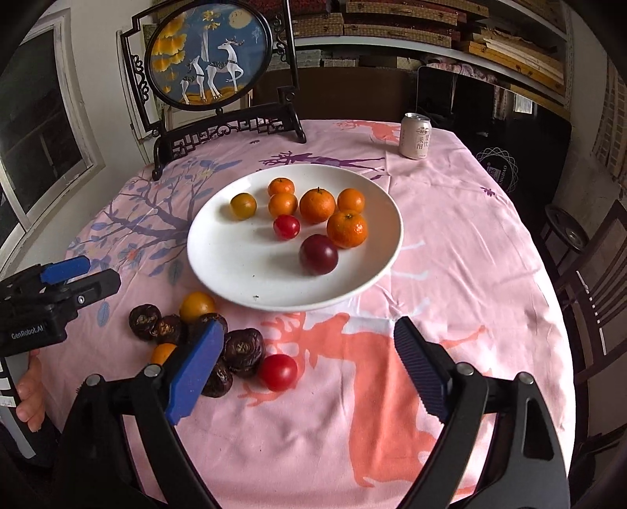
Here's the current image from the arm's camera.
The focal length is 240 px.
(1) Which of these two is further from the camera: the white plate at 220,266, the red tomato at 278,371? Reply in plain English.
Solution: Out of the white plate at 220,266 and the red tomato at 278,371, the one further from the camera is the white plate.
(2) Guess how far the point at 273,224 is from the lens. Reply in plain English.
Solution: The camera is separated from the point at 273,224 by 287 millimetres.
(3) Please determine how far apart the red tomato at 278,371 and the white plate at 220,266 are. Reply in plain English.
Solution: distance from the red tomato at 278,371 to the white plate at 220,266 is roughly 144 millimetres
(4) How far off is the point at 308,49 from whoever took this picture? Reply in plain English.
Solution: The distance from the camera to the point at 308,49 is 911 millimetres.
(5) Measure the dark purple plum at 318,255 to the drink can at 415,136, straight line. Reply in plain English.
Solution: In the real scene, the dark purple plum at 318,255 and the drink can at 415,136 are separated by 353 millimetres, point to point.
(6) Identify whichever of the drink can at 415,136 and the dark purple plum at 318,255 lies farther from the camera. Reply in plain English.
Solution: From the camera's viewpoint, the farther of the drink can at 415,136 and the dark purple plum at 318,255 is the drink can.
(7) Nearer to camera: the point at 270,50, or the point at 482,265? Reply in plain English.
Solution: The point at 270,50 and the point at 482,265 differ in depth, and the closer of them is the point at 482,265.
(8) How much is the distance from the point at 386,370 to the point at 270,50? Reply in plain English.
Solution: The distance of the point at 386,370 from the point at 270,50 is about 637 millimetres.
